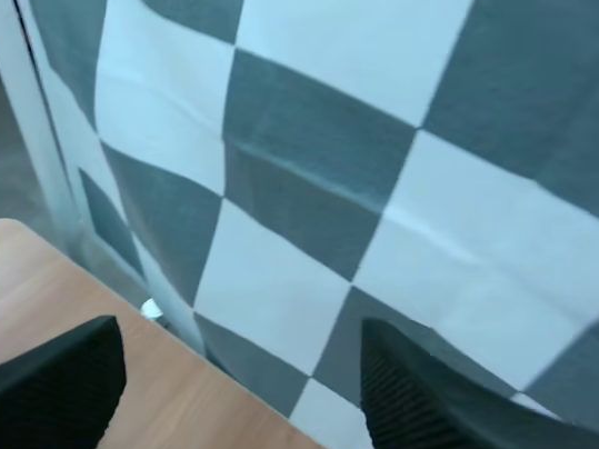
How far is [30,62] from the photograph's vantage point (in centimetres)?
55.0

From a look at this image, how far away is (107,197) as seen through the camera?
1.963 feet

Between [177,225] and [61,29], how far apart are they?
24.1cm

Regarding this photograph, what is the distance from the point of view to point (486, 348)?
13.52 inches

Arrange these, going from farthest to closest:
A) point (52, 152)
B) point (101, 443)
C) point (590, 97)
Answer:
1. point (52, 152)
2. point (101, 443)
3. point (590, 97)

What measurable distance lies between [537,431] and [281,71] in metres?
0.309

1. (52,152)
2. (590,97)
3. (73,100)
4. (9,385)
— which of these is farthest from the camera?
(52,152)

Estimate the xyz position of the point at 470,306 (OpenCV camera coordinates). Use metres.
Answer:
(0.132, 0.063, 0.336)

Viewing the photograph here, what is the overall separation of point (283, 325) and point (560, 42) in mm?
354

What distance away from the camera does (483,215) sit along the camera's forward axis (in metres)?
0.295

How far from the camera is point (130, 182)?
50.4 centimetres

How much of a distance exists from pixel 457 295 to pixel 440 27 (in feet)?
0.644

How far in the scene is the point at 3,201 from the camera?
5.130 feet

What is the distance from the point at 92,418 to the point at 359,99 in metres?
0.264

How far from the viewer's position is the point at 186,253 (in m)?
0.501

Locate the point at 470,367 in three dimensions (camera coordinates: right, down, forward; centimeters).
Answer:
(14.2, 11.9, 36.0)

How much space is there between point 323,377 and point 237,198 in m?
0.219

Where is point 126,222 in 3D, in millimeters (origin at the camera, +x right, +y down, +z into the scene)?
(-238, -2, 587)

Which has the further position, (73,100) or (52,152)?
(52,152)

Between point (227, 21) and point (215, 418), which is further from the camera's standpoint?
point (215, 418)

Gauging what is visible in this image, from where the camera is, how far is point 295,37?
0.311m

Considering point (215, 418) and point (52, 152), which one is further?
point (52, 152)

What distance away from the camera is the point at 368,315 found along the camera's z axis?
1.307 ft
